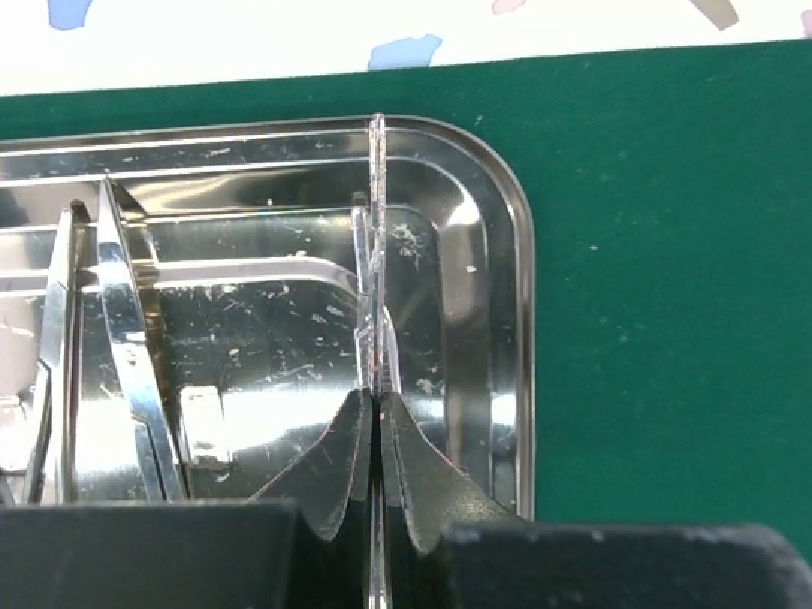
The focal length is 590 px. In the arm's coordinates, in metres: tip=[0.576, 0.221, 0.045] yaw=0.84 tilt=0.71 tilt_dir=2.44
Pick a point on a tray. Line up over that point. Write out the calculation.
Tray: at (513, 311)
Where the gripper would land: (379, 388)
Offset right in the picture ≈ 0.037 m
Offset up in the picture ≈ 0.021 m
Picture right, in the arm's axes = (cos(yaw), sin(yaw)) = (cos(0.84), sin(0.84)) = (0.667, 0.745)
Picture up, in the arm's axes = (-sin(yaw), cos(yaw)) = (-0.745, 0.667)
Move = offset right × picture right + offset up × picture up = 0.037 × (0.667, 0.745) + 0.021 × (-0.745, 0.667) = (0.009, 0.042) m
New position = tip + move = (0.576, 0.221) + (0.009, 0.042) = (0.585, 0.263) m
Length of the move = √(0.009² + 0.042²) = 0.043 m
Lined up before the move (within 0.02 m)? 0.043 ≥ 0.02, so no
